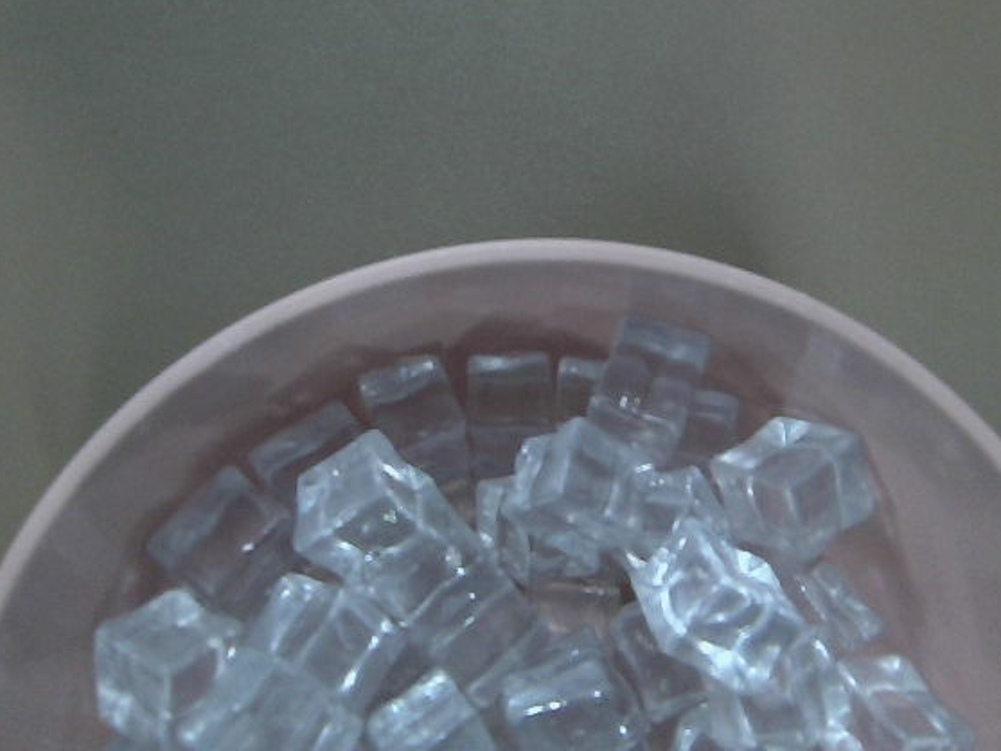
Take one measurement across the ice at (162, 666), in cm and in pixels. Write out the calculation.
True size ≈ 2.6 cm
Endpoints: (100, 623), (202, 694)
Apparent size = √((202 - 100)² + (694 - 623)²) = 124 px
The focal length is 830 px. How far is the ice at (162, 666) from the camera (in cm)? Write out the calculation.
Distance = focal length · true size / apparent size = 830 · 2.6 / 124 = 17.4 cm
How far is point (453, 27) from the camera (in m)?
0.232
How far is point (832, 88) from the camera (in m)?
0.236
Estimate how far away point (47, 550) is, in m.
0.140
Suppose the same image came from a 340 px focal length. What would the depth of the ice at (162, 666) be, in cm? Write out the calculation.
Distance = focal length · true size / apparent size = 340 · 2.6 / 124 = 7.1 cm
